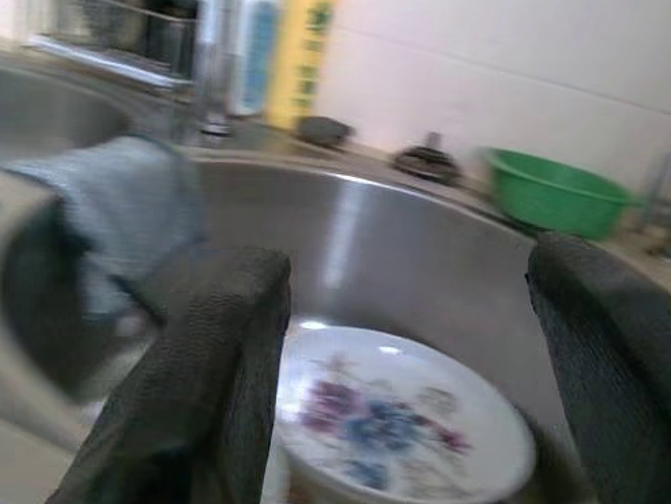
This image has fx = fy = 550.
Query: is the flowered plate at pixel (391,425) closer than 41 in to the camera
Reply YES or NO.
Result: YES
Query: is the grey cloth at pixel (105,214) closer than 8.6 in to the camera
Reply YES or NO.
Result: NO
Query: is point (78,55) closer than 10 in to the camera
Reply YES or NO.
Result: NO
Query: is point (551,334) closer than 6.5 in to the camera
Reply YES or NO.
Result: YES
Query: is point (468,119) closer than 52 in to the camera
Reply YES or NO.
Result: YES
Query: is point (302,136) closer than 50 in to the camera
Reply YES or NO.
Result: YES
